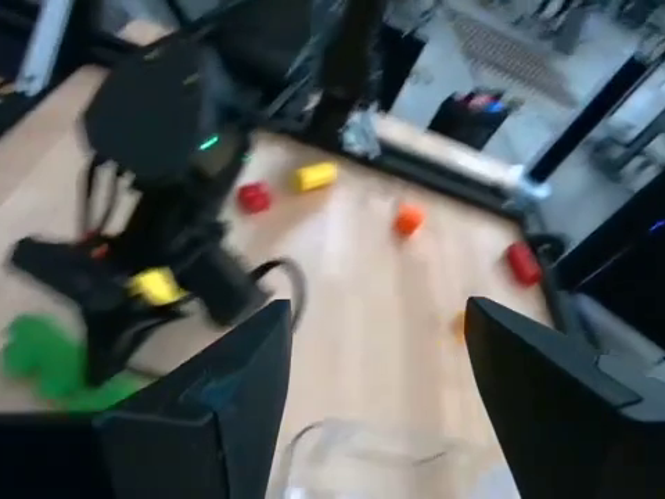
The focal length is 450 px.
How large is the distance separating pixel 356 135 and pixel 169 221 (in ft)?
1.611

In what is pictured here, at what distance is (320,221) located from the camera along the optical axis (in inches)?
23.20

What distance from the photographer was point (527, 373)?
0.255ft

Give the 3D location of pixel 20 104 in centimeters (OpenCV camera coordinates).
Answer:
(-38.7, -17.9, 55.4)

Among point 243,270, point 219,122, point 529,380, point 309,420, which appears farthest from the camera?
point 309,420

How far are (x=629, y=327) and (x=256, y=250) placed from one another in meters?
2.426

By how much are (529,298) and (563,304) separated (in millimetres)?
49

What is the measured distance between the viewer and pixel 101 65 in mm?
668

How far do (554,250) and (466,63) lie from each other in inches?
143.45

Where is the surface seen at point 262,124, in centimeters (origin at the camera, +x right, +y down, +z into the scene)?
(-4.3, -7.8, 27.8)

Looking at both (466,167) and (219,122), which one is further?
(466,167)

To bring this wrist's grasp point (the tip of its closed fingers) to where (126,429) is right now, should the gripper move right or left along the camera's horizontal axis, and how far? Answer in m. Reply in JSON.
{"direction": "left", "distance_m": 0.029}

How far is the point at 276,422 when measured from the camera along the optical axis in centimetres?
8.9

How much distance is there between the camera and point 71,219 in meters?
0.458

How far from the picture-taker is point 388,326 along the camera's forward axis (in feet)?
1.674

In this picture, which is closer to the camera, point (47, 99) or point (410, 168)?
point (47, 99)

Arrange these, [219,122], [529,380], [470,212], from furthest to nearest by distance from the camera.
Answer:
[470,212] → [219,122] → [529,380]

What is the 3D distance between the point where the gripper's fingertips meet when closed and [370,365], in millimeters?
372

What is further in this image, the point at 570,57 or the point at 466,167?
the point at 570,57

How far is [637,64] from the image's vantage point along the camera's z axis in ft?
7.373

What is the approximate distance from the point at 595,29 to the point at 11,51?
235.77 inches

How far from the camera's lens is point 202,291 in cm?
30.0

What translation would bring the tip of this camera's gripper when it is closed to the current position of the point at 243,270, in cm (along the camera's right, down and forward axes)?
(-7.2, -0.4, 19.6)

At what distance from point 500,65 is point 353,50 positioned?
4160 mm

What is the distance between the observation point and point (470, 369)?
512mm

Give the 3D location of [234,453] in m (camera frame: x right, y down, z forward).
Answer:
(-0.014, 0.030, 0.065)

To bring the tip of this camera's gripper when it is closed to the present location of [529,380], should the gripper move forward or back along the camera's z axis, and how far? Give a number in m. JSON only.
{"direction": "back", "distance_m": 0.032}
